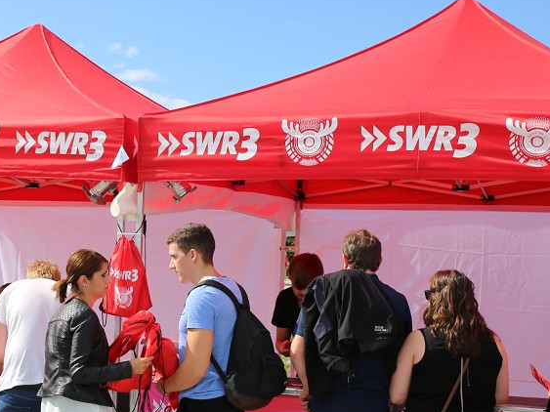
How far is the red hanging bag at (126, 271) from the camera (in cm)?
366.6
